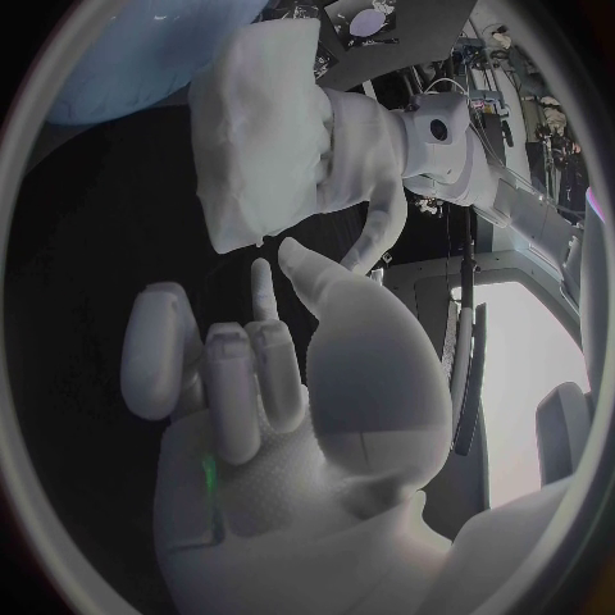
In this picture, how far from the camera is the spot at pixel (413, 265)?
I'd say 2.718 m.

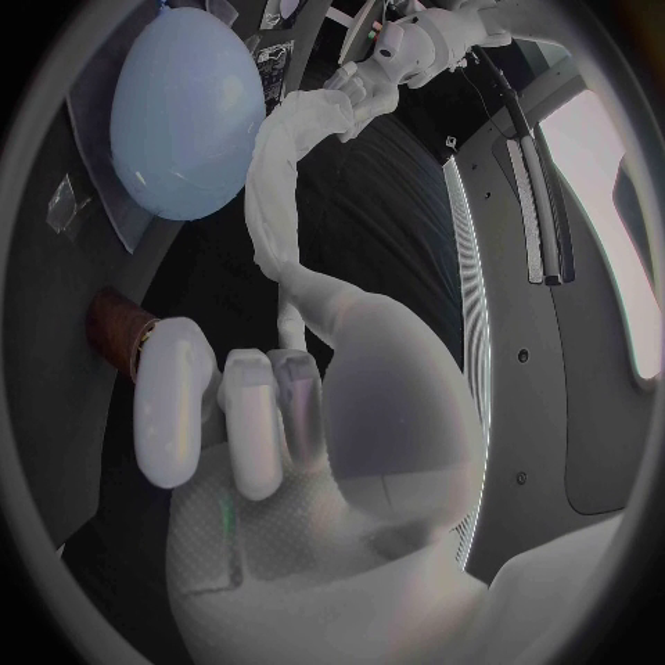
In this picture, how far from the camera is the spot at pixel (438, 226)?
I'd say 1.496 m.

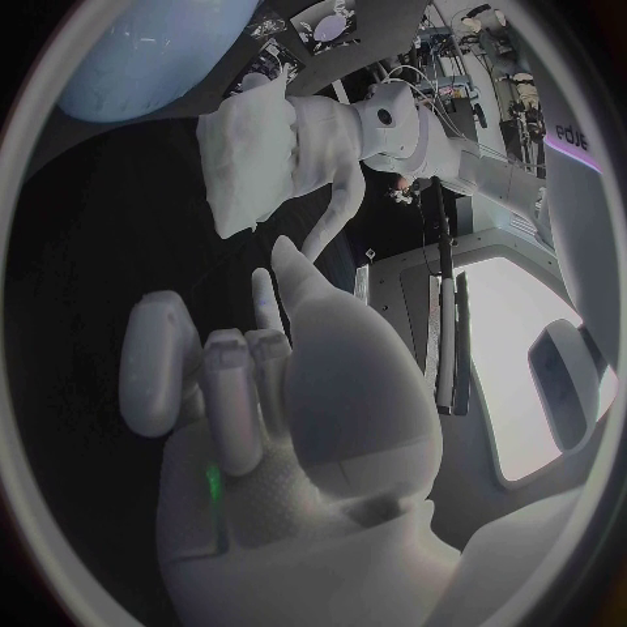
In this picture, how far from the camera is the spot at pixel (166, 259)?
I'd say 0.492 m.

